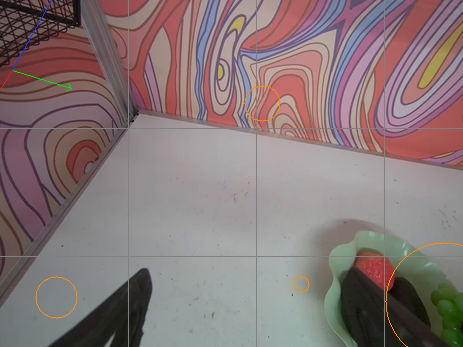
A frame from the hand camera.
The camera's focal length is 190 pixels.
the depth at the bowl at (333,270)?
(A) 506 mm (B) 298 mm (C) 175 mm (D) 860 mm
(B)
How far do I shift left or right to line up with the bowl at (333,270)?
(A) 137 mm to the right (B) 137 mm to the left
(A)
